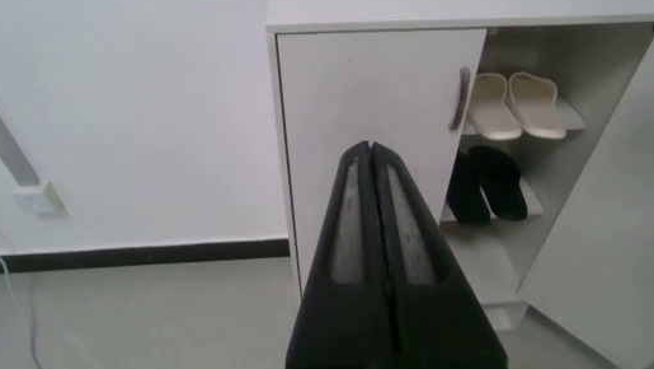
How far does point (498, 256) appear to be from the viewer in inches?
42.42

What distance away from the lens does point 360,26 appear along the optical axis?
482 millimetres

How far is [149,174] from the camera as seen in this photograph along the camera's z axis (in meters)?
1.02

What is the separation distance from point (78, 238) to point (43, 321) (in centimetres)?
23.2

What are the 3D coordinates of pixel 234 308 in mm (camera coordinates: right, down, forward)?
(-251, 336, 1147)

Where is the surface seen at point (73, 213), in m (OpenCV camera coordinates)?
(-0.657, 0.074, 1.095)

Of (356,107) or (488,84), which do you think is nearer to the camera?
(356,107)

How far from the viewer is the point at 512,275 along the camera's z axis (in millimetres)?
1038

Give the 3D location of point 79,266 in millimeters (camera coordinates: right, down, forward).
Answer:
(-713, 236, 1222)

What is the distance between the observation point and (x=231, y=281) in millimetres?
1199

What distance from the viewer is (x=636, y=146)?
64.0cm

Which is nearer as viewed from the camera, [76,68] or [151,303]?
[76,68]

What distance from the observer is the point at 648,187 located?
0.66 m

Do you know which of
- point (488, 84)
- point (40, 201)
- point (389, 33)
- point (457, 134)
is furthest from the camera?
point (40, 201)

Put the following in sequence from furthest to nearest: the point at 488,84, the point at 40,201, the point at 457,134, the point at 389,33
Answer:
the point at 40,201, the point at 488,84, the point at 457,134, the point at 389,33

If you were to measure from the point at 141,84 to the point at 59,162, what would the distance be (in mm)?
311

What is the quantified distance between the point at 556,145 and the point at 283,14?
0.62 metres

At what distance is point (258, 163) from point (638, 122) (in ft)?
2.48

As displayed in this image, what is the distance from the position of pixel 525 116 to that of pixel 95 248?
3.748ft

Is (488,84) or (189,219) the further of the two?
(189,219)

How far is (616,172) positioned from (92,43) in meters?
0.97

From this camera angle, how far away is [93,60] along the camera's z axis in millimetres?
819

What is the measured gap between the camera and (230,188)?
107.1 centimetres
